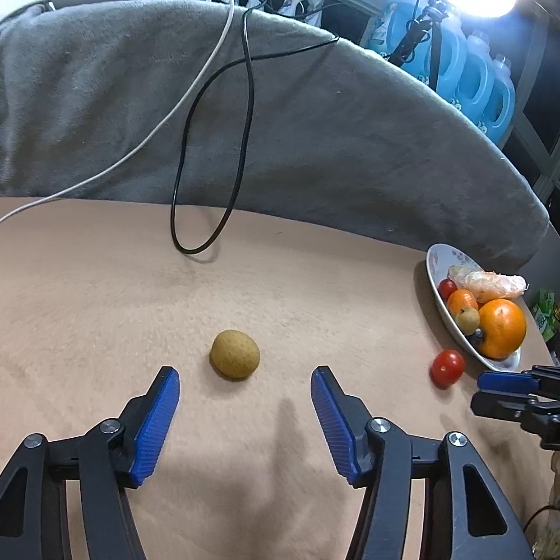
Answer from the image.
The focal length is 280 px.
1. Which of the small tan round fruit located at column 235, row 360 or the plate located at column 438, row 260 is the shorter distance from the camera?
The small tan round fruit.
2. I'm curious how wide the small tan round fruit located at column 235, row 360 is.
Approx. 2.7 cm.
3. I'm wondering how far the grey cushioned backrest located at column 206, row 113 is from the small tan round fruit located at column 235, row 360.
Approx. 18.4 cm.
